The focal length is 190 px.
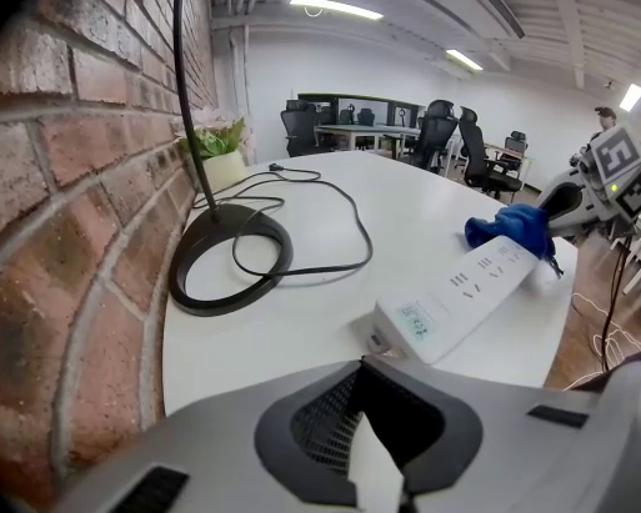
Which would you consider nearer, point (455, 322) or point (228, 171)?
point (455, 322)

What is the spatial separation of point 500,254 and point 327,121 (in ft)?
14.050

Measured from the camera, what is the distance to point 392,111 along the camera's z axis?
347.5 cm

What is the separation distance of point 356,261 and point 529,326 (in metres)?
0.185

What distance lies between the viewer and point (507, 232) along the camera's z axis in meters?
0.155

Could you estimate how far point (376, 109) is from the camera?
3.393 m

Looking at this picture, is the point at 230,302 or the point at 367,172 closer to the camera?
the point at 230,302

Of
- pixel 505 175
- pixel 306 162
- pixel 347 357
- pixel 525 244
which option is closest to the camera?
pixel 347 357

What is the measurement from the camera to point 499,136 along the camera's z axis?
258.1cm

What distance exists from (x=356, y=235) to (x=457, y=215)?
0.189 metres

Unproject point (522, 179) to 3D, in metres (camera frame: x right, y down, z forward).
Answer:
(3.796, -1.612, 2.214)

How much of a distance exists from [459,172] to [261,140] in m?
3.826

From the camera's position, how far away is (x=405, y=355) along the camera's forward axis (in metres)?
0.094

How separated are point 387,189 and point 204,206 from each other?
0.374 metres

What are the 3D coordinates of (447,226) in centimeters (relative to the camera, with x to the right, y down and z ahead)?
(18.4, -4.7, 23.5)

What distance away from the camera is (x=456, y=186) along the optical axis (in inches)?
14.71

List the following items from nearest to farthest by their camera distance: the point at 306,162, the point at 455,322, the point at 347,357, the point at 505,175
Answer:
the point at 455,322 → the point at 347,357 → the point at 306,162 → the point at 505,175

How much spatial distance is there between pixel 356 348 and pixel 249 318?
9.1 centimetres

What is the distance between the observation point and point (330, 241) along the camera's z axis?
0.742ft

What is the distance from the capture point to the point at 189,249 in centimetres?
22.1

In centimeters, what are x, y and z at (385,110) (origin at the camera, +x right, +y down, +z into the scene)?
(128.2, -327.9, 342.5)

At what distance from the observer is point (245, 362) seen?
0.125 metres
